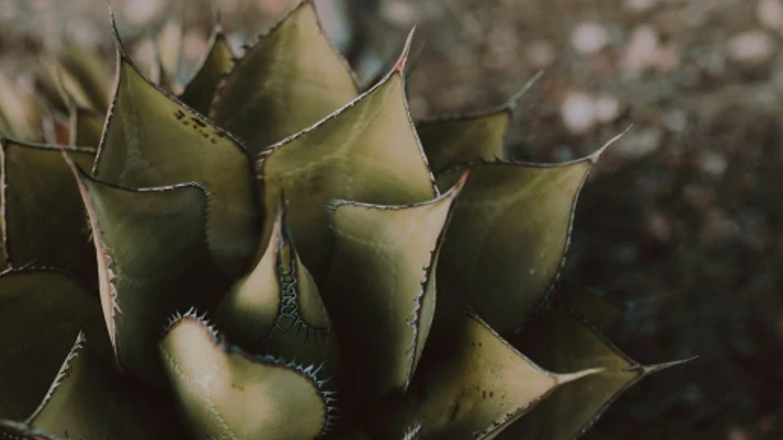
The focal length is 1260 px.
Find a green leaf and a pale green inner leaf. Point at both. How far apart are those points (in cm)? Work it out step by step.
Green leaf: at (180, 161), depth ≈ 44.8 cm
Pale green inner leaf: at (239, 398), depth ≈ 39.9 cm
Difference across the image ≈ 8.4 cm
Depth difference = 44.8 - 39.9 = 4.9 cm
Straight-line distance = √(difference across the image² + depth difference²) = √(8.4² + 4.9²) = 9.7 cm
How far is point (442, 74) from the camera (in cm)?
78.7
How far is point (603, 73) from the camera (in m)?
0.765
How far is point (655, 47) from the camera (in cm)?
76.9
